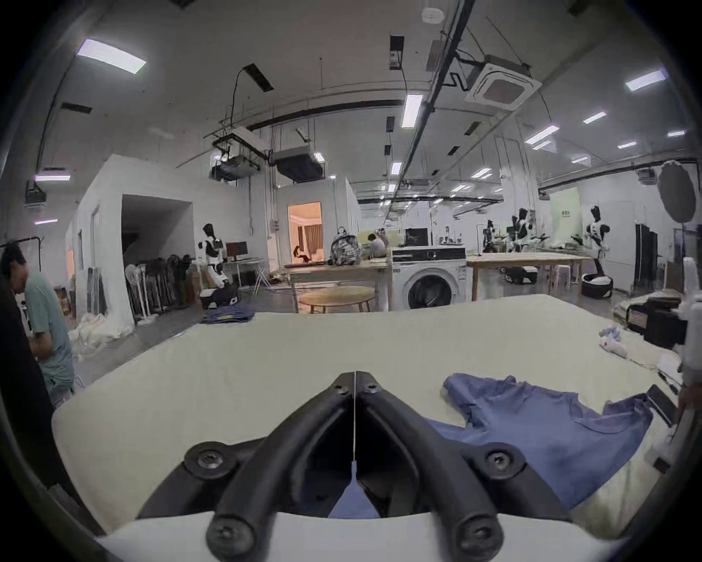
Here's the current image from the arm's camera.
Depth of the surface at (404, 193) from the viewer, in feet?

27.2 feet

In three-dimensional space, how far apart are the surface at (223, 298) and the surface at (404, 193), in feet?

26.1 feet

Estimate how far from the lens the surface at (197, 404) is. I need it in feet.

1.2 feet

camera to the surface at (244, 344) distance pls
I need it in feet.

2.3 feet

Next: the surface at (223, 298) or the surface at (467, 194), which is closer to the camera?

the surface at (223, 298)

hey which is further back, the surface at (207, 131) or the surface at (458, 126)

the surface at (458, 126)

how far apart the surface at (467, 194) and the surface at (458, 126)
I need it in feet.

9.8 feet

